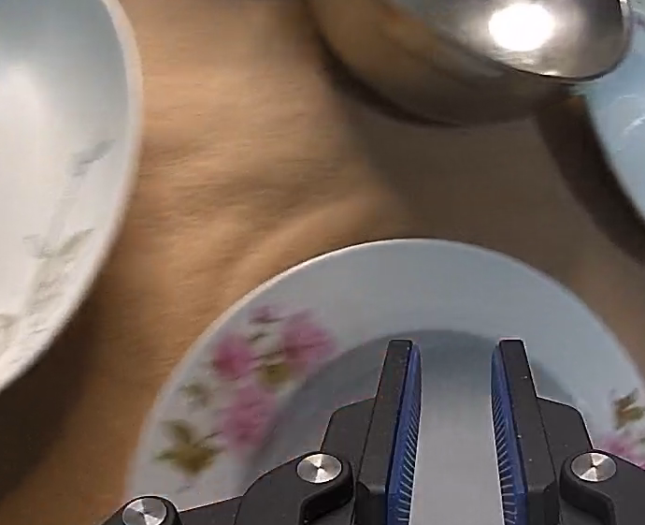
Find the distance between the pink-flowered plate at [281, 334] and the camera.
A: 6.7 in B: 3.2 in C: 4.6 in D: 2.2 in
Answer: A: 6.7 in
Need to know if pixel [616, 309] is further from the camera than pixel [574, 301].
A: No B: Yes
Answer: B: Yes
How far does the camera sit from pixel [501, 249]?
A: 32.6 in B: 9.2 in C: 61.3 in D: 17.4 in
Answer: B: 9.2 in
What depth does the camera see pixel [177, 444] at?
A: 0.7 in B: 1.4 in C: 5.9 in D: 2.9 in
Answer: C: 5.9 in
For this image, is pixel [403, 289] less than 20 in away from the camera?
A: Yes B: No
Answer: A: Yes
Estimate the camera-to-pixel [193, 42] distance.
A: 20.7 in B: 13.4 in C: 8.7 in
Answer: C: 8.7 in
